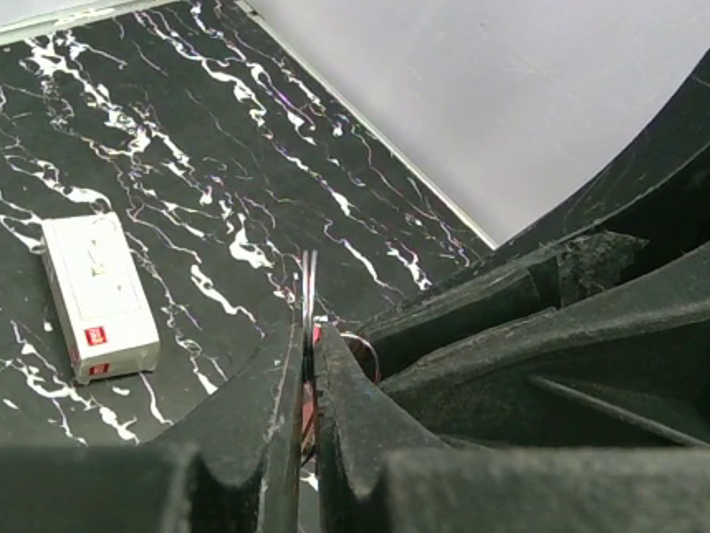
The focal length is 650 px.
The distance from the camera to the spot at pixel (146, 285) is 0.486 m.
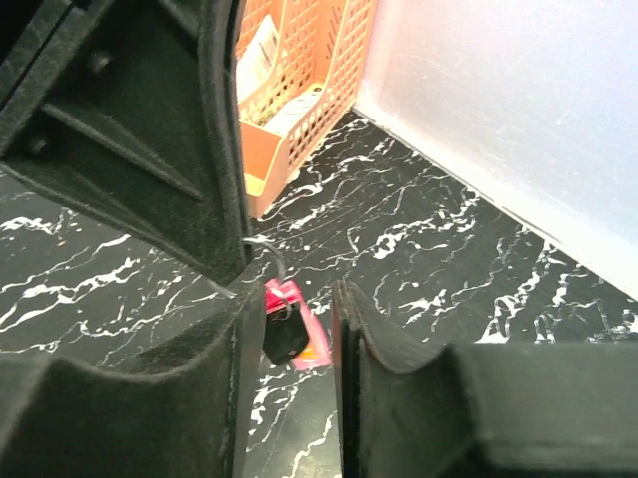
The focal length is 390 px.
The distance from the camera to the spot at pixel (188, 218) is 0.129 m.
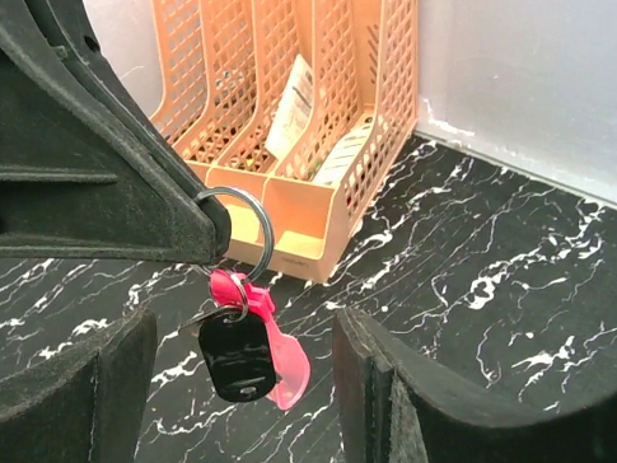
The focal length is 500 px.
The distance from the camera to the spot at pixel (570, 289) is 0.502 m.
